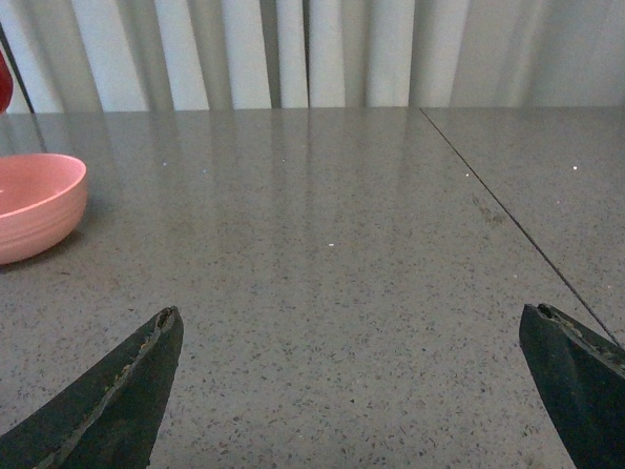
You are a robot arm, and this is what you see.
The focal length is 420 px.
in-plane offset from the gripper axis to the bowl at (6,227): 218 millimetres left, 80 millimetres down.
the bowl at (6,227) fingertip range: 290 millimetres.
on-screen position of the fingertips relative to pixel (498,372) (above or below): Above.
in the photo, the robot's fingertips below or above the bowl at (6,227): Below.
